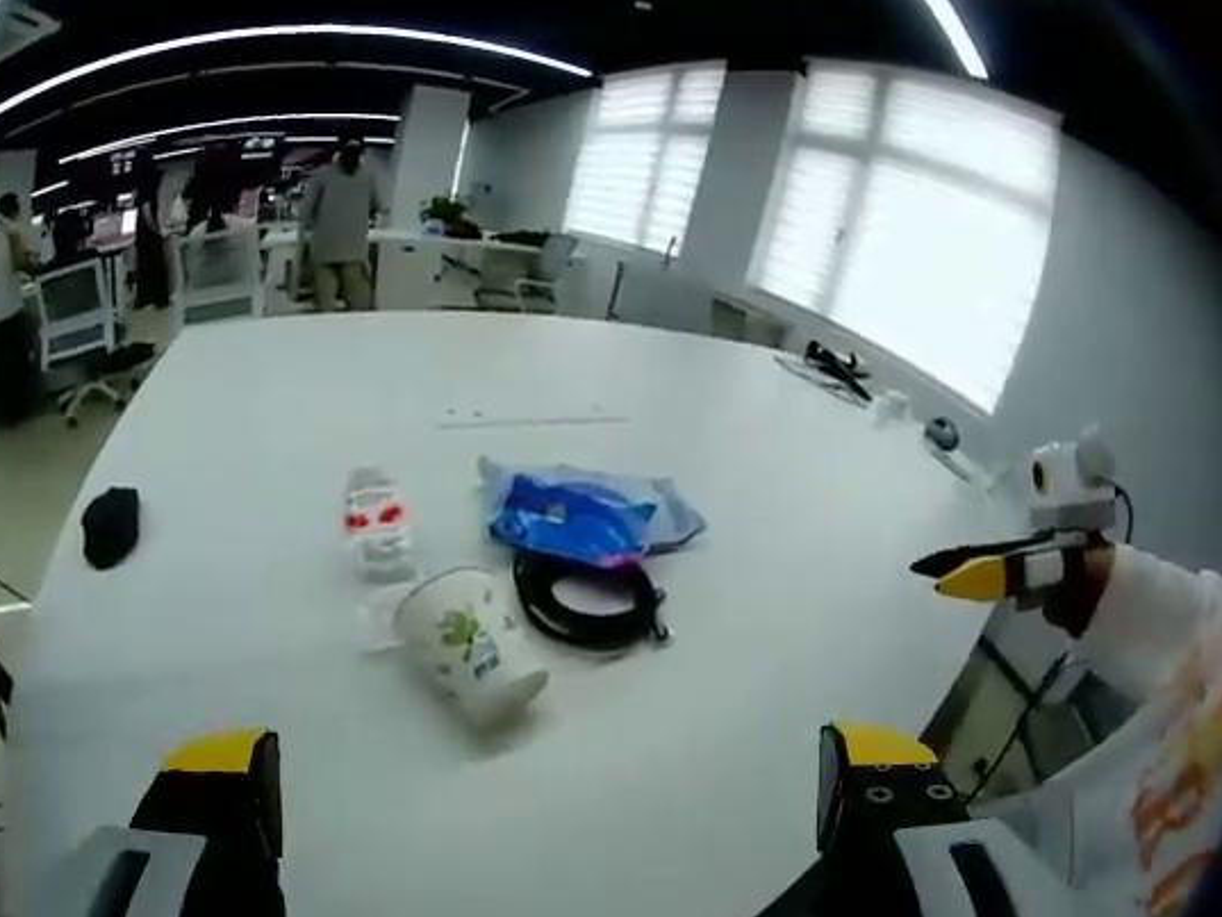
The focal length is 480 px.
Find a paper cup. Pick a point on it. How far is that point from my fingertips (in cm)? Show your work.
Where the fingertips would meet: pixel (539, 707), depth ≈ 12.4 cm
Paper cup: pixel (458, 629), depth ≈ 26.4 cm
Forward = object depth − fingertip depth = 26.4 − 12.4 = 14.0 cm
Right of the fingertips ≈ -4.8 cm
Down from the fingertips ≈ 1.0 cm
Total distance = √(forward² + right² + down²) = √(14.0² + (-4.8)² + 1.0²) = 14.8 cm
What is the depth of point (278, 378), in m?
0.62
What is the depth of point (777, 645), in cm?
37.9
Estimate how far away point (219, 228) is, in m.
1.54
